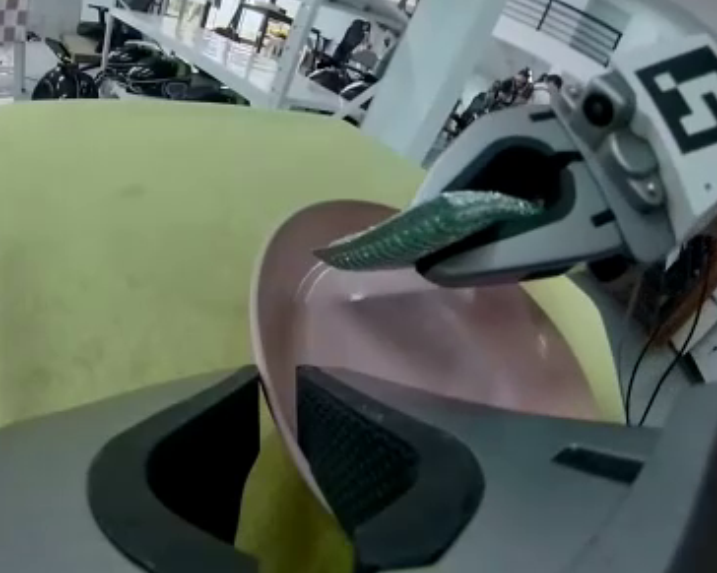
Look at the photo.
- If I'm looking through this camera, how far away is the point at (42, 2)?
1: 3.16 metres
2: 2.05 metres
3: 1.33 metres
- 3
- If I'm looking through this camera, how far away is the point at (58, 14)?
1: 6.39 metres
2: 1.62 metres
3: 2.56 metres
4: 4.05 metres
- 2
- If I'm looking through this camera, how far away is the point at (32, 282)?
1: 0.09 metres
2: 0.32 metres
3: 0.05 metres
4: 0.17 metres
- 1
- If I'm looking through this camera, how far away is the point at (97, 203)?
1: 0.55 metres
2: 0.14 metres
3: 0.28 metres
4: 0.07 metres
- 2
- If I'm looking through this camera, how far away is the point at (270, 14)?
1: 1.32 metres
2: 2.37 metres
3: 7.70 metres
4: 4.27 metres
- 2
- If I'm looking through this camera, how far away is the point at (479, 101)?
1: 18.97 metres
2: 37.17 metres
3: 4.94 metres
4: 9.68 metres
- 3
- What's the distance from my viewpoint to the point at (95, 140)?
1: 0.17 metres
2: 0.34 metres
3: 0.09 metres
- 1
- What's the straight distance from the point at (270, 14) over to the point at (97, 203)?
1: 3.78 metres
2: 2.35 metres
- 1
